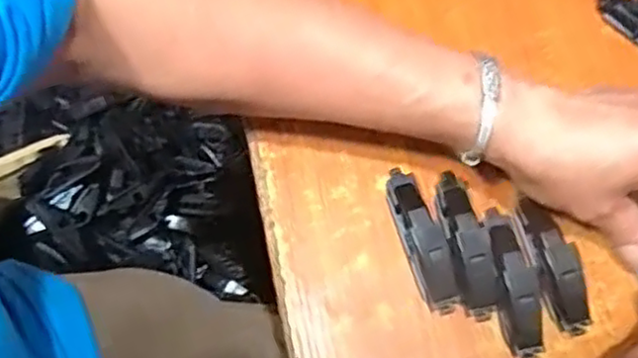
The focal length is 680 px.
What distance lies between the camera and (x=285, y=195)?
382mm

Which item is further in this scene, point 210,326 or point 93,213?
point 93,213

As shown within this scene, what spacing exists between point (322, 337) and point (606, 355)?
154 mm

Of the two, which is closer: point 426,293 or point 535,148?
point 535,148

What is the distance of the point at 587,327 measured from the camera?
0.368 m

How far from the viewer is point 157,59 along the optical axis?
30.8 centimetres

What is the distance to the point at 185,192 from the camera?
0.750 metres

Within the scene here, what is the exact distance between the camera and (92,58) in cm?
30.9

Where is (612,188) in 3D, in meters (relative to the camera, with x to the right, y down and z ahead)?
(0.144, 0.005, 0.333)

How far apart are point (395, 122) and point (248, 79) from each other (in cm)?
7.4

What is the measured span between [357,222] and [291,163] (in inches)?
1.99

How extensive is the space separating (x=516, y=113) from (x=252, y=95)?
0.419 feet

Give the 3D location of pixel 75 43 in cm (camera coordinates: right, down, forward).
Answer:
(-10.7, -6.0, 30.0)

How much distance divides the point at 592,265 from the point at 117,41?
279 millimetres

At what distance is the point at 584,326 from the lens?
14.44 inches

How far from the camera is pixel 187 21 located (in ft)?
0.984

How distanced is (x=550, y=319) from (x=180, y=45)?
24.2 cm

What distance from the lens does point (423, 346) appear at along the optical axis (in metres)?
0.364

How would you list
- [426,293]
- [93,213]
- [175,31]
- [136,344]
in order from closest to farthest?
1. [175,31]
2. [426,293]
3. [136,344]
4. [93,213]

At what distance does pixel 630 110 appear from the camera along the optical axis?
331 millimetres

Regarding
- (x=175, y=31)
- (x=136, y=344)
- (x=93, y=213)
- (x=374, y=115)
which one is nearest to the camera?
(x=175, y=31)

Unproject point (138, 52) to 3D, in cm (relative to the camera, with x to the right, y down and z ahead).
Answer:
(-8.0, -5.6, 30.4)

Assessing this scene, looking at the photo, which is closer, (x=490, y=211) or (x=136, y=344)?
(x=490, y=211)
